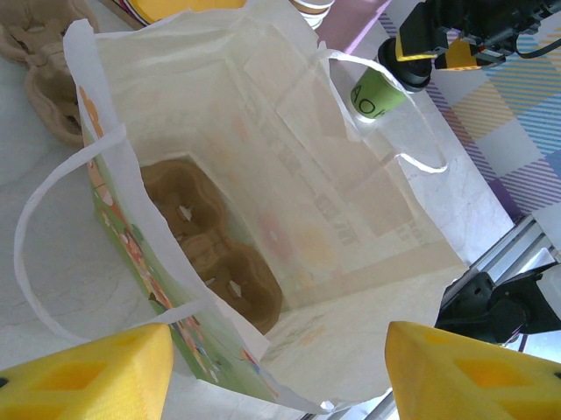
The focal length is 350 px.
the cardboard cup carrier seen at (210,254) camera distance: 361 millimeters
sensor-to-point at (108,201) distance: 287 millimeters
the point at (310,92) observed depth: 218 millimeters
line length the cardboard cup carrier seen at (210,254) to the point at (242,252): 34 millimeters
